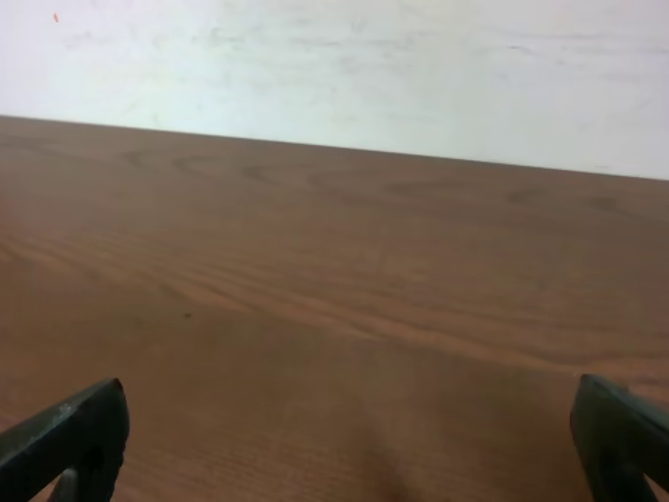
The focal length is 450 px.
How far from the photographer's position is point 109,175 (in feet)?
1.993

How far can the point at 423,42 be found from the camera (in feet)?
1.761

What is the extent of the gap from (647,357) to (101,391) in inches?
13.90

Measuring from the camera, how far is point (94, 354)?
13.41 inches

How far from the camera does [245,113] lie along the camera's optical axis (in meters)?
0.681

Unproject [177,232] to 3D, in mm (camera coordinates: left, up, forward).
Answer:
(164, 20, 479)

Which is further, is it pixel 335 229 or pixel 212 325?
pixel 335 229

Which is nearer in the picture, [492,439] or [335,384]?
[492,439]

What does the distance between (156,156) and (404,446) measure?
54.6cm

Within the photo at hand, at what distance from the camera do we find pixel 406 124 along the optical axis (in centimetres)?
60.3

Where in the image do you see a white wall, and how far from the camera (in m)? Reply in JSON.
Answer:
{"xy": [390, 70], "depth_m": 0.569}

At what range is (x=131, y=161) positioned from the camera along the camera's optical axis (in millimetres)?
641

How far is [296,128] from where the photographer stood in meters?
0.665

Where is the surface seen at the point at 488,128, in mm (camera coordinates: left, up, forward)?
(-196, 155, 568)

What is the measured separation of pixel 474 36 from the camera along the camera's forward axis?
1.687 feet

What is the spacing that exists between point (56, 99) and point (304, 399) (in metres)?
0.772

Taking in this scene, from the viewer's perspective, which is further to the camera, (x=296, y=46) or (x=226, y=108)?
(x=226, y=108)

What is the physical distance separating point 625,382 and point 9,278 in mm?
516
